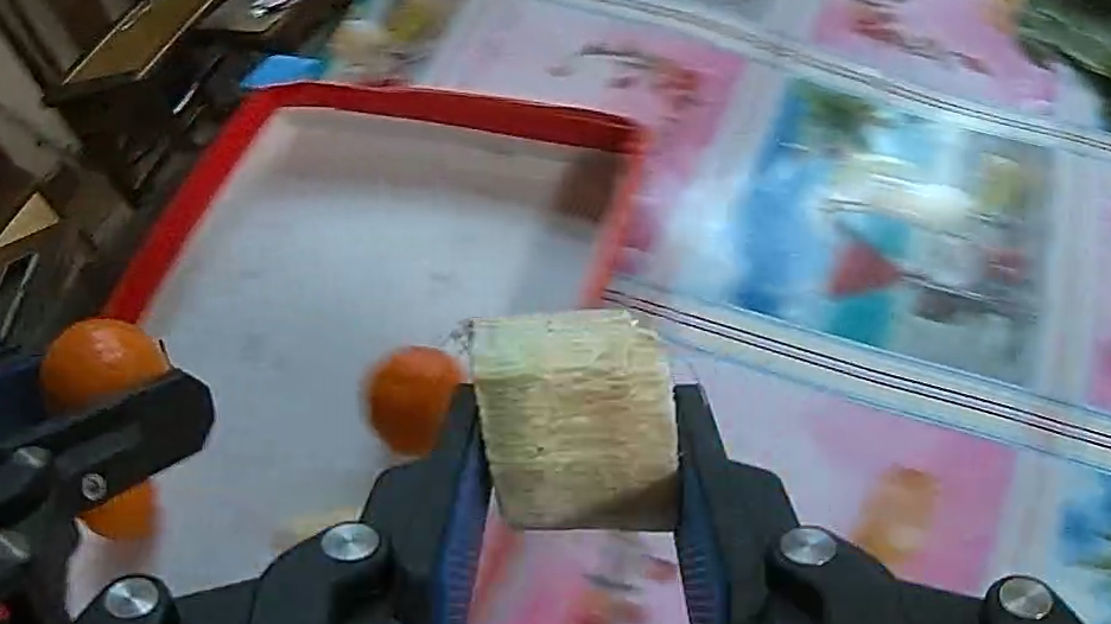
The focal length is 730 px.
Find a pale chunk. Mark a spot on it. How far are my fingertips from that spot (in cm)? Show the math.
Where the fingertips would meet: at (579, 426), depth ≈ 12.9 cm
Pale chunk: at (571, 388), depth ≈ 9.2 cm
Ahead = object depth - fingertip depth = 9.2 - 12.9 = -3.7 cm
Right of the fingertips ≈ -0.1 cm
Down from the fingertips ≈ -1.6 cm
Distance = √(ahead² + right² + down²) = √((-3.7)² + (-0.1)² + (-1.6)²) = 4.0 cm
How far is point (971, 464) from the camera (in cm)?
18.5
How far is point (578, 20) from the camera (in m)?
0.333
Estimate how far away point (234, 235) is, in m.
0.303
